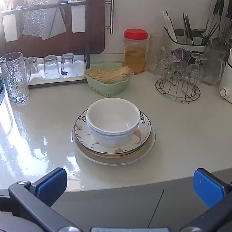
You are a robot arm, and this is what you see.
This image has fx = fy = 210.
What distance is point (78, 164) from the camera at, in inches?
18.4 inches

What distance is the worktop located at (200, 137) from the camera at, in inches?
21.7 inches

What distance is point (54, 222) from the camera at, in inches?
2.5 inches

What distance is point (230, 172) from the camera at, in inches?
18.7 inches

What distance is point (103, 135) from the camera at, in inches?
17.4 inches

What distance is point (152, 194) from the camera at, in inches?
18.3 inches

